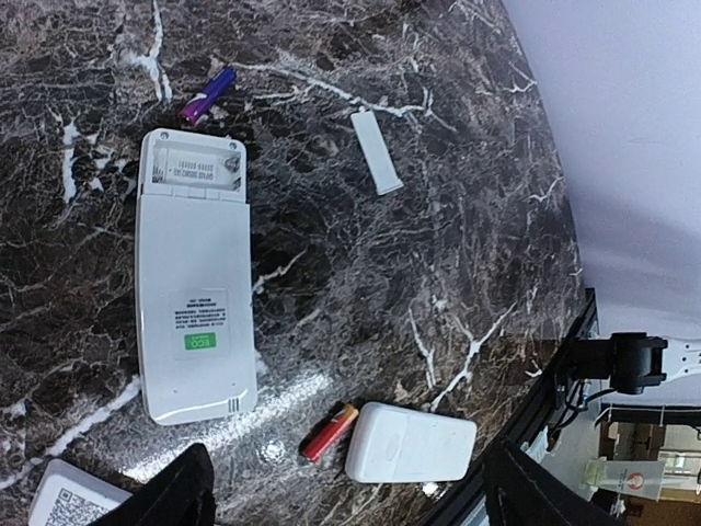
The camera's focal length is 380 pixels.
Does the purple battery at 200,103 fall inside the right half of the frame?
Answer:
no
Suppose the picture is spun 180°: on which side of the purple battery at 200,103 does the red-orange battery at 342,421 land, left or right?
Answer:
left
